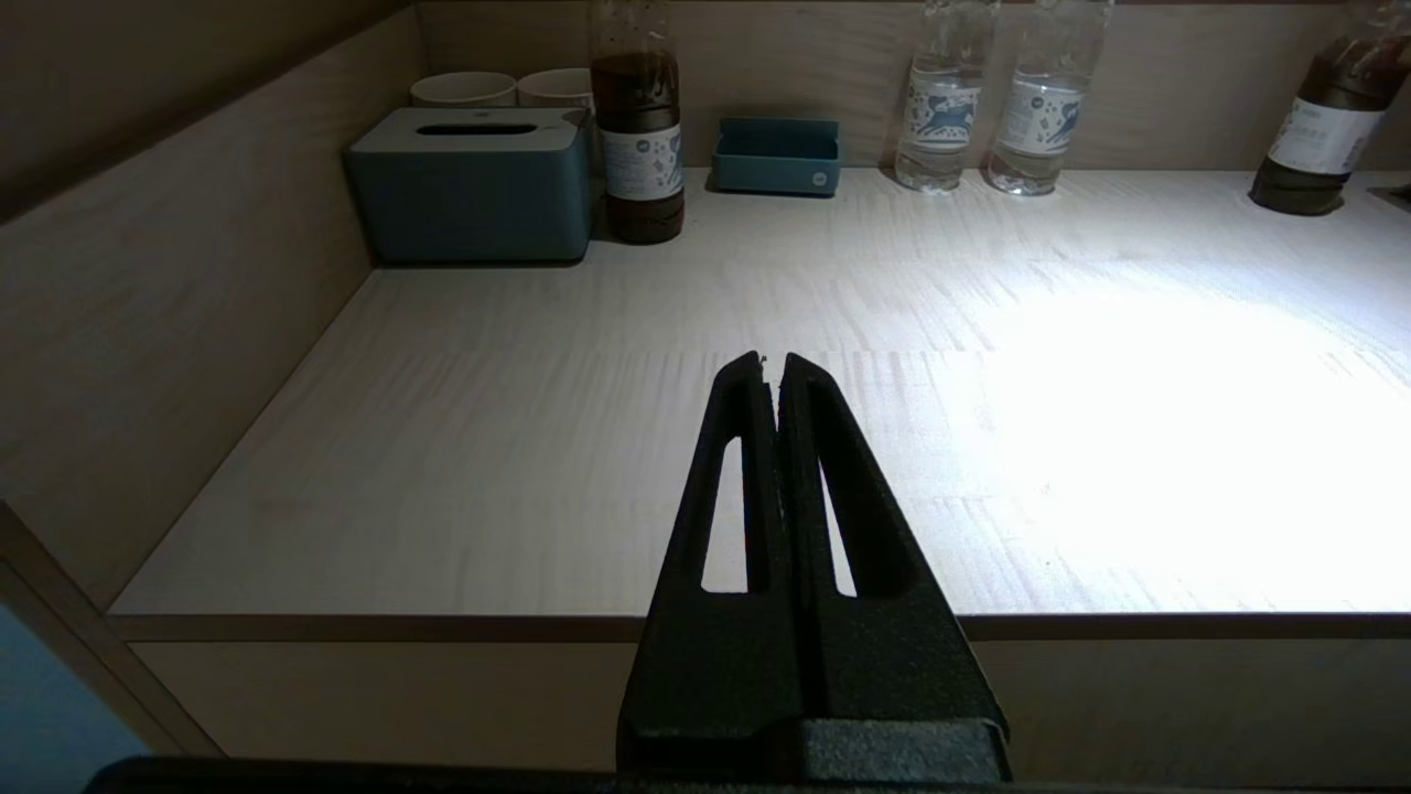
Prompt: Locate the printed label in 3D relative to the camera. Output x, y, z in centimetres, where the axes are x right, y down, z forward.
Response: (-5.3, -18.9, 53.8)

